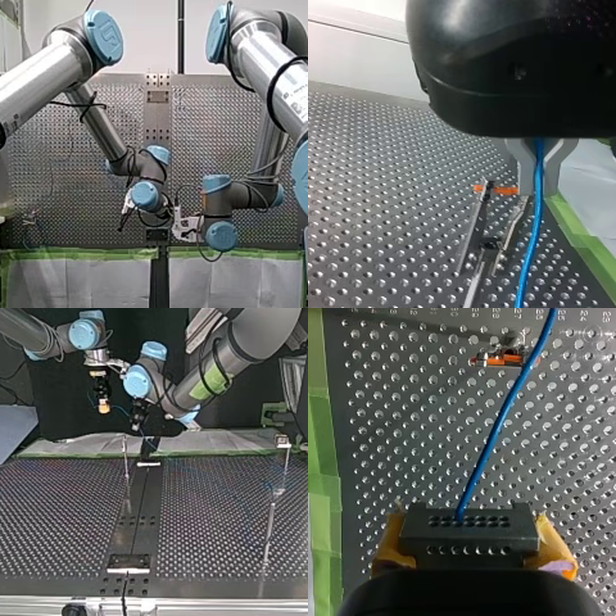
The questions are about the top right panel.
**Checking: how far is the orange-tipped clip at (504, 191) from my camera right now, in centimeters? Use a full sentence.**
Measured from the camera, the orange-tipped clip at (504, 191) is 21.0 centimeters away.

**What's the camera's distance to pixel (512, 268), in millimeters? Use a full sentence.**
Pixel (512, 268) is at a depth of 405 millimeters.

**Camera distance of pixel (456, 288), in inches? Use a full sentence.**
From where the picture was taken, pixel (456, 288) is about 14.3 inches away.

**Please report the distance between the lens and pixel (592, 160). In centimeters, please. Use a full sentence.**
In this image, the depth of pixel (592, 160) is roughly 81.7 centimeters.

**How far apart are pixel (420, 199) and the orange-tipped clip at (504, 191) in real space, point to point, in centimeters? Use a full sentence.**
The straight-line distance between pixel (420, 199) and the orange-tipped clip at (504, 191) is 29.2 centimeters.

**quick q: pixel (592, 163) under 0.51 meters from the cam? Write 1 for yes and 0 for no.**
0

